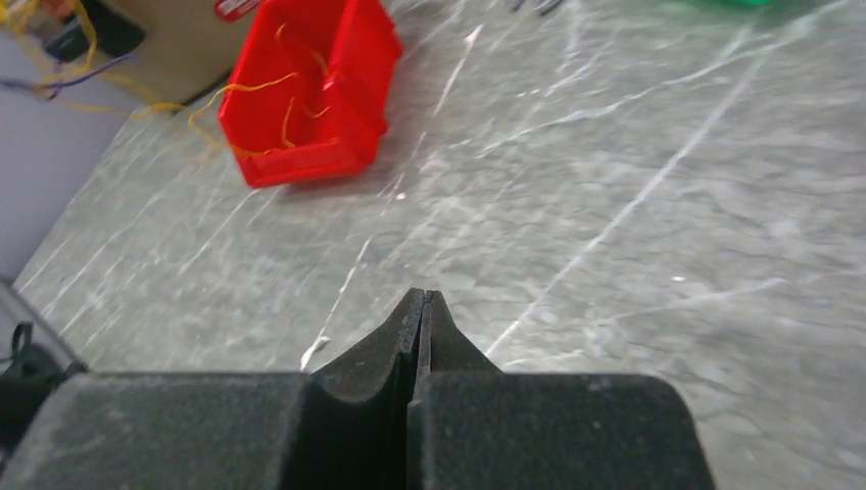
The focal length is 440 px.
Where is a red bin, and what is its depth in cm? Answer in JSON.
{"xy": [304, 127], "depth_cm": 43.2}
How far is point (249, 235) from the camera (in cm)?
40.8
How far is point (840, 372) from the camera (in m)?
0.199
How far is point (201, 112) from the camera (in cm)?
54.0
